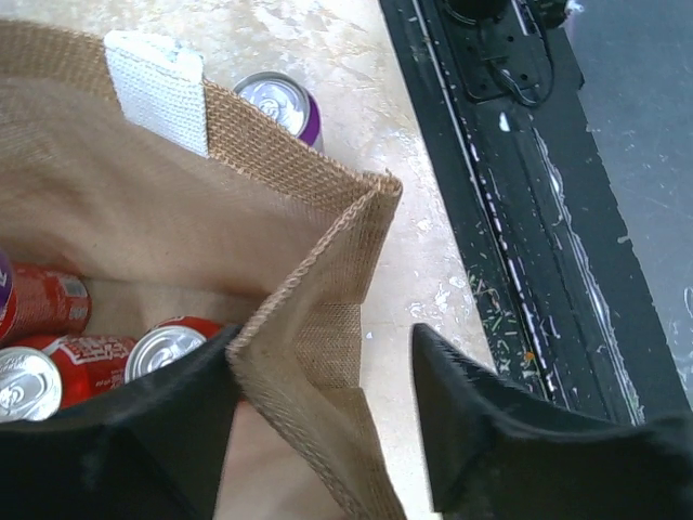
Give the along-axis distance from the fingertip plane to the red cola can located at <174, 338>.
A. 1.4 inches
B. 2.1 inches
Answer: B.
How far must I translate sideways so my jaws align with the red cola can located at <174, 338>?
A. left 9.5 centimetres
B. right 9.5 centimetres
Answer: A.
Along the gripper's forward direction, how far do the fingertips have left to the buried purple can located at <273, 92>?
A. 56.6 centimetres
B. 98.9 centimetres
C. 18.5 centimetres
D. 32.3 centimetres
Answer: C.
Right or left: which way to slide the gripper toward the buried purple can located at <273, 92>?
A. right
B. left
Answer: B.
